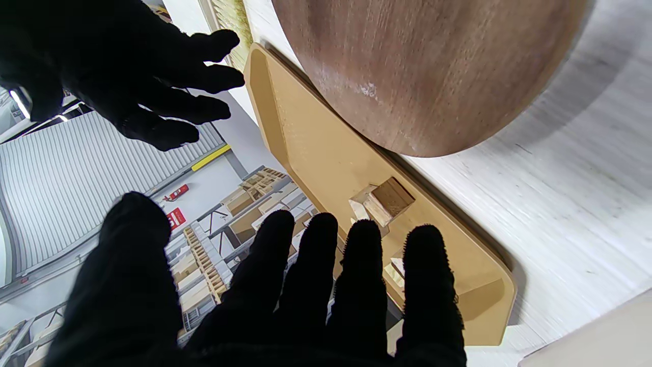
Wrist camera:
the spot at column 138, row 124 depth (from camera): 6.7 in
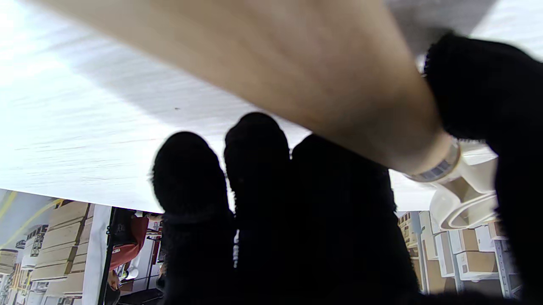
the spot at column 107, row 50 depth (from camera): 3.0 in
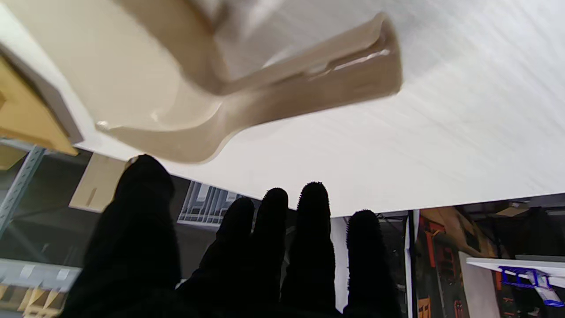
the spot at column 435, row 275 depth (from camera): 47.6 in
